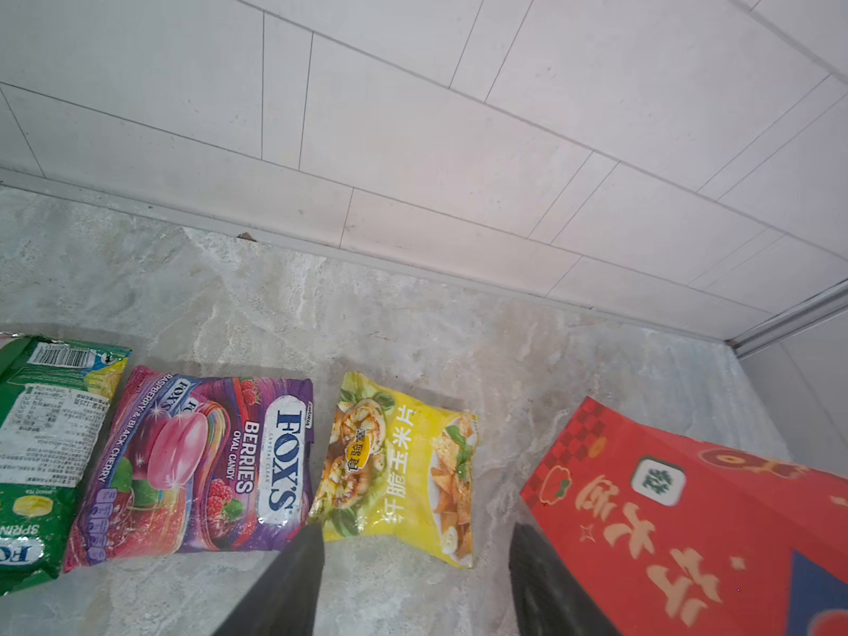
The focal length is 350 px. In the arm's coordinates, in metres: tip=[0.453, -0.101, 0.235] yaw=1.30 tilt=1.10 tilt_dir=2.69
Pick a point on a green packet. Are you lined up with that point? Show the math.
Green packet: pixel (7, 451)
Going straight down, the gripper lands at: (310, 580)
Gap right in the picture ≈ -0.203 m
Gap up in the picture ≈ 0.063 m
Picture right, in the arm's axes = (cos(yaw), sin(yaw)) = (cos(1.30), sin(1.30)) = (0.267, 0.964)
Picture up, in the arm's axes = (-sin(yaw), cos(yaw)) = (-0.964, 0.267)
Move = gap right × picture right + gap up × picture up = -0.203 × (0.267, 0.964) + 0.063 × (-0.964, 0.267) = (-0.115, -0.179) m
Target = tip + move = (0.453, -0.101) + (-0.115, -0.179) = (0.338, -0.280) m
Length of the move = √((-0.115)² + (-0.179)²) = 0.213 m
Lined up (within 0.02 m)? 0.213 ≥ 0.02, so no
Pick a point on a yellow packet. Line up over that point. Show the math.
Yellow packet: pixel (403, 468)
Going straight down, the gripper lands at: (310, 580)
Gap right in the picture ≈ 0.060 m
Gap up in the picture ≈ 0.074 m
Picture right, in the arm's axes = (cos(yaw), sin(yaw)) = (cos(1.30), sin(1.30)) = (0.267, 0.964)
Picture up, in the arm's axes = (-sin(yaw), cos(yaw)) = (-0.964, 0.267)
Move = gap right × picture right + gap up × picture up = 0.060 × (0.267, 0.964) + 0.074 × (-0.964, 0.267) = (-0.055, 0.078) m
Target = tip + move = (0.453, -0.101) + (-0.055, 0.078) = (0.398, -0.023) m
Length of the move = √((-0.055)² + 0.078²) = 0.095 m
Lined up before the move (within 0.02 m)? 0.095 ≥ 0.02, so no
